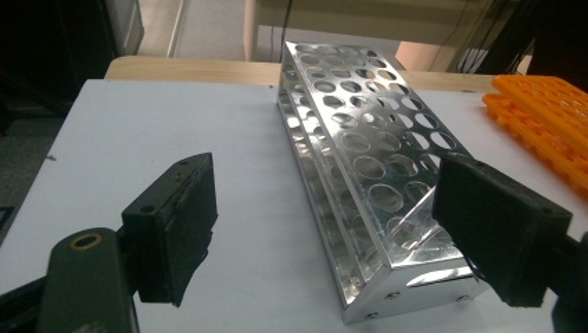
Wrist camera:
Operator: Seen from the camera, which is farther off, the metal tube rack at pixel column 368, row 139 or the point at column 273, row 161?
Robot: It would be the point at column 273, row 161.
